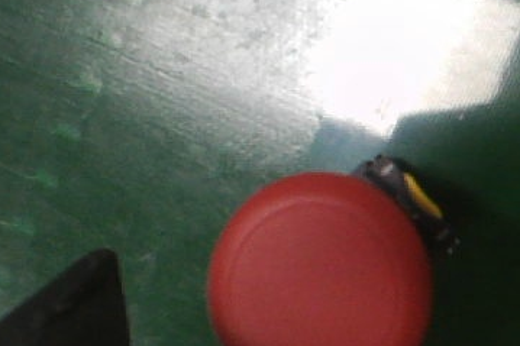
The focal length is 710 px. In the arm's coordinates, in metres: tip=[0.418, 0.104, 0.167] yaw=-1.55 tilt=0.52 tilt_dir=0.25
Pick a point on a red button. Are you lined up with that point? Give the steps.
Red button: pixel (320, 283)
Spot straight below the gripper: (371, 299)
Gap right in the image ≈ -0.007 m
Gap up in the image ≈ 0.003 m
Image right, in the arm's axes = (cos(yaw), sin(yaw)) = (cos(-1.55), sin(-1.55)) = (0.021, -1.000)
Image up, in the arm's axes = (-sin(yaw), cos(yaw)) = (1.000, 0.021)
Move = gap right × image right + gap up × image up = -0.007 × (0.021, -1.000) + 0.003 × (1.000, 0.021) = (0.003, 0.007) m
Target = tip + move = (0.418, 0.104) + (0.003, 0.007) = (0.421, 0.111) m
Distance to move = √(0.003² + 0.007²) = 0.008 m
Lined up (within 0.02 m)? 0.008 < 0.02, so yes
